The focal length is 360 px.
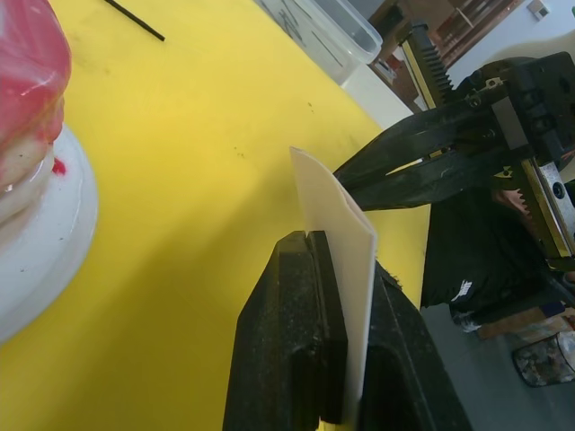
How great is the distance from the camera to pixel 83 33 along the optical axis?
17.2cm

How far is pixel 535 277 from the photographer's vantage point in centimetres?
88.3

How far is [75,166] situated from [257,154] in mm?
101

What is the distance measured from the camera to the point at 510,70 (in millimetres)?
126

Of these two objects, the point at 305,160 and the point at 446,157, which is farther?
the point at 446,157

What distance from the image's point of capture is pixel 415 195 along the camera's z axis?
0.129 m

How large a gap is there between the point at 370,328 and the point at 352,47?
336 millimetres

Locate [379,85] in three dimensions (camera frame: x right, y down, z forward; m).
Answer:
(0.130, -0.188, 0.505)

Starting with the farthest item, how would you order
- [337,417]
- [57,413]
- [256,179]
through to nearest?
1. [256,179]
2. [57,413]
3. [337,417]

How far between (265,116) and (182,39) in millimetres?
71

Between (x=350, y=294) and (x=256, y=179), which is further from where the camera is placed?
(x=256, y=179)

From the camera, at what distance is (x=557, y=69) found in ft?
0.411

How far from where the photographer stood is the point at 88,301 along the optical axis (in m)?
0.108

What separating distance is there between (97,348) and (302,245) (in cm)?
7.1

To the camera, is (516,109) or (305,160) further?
(516,109)

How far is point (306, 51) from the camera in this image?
1.176 ft

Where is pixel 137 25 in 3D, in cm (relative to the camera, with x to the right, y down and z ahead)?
(-8.7, -11.1, 20.2)

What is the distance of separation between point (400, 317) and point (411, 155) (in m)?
0.076

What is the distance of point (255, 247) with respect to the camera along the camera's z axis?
6.36 inches

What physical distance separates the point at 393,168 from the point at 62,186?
0.112 metres

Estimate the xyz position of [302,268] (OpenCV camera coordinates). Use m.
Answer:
(0.003, 0.010, 0.070)

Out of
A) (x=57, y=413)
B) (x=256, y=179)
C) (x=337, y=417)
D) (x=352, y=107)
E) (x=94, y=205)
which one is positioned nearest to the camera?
(x=337, y=417)

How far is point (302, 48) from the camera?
35.9 cm
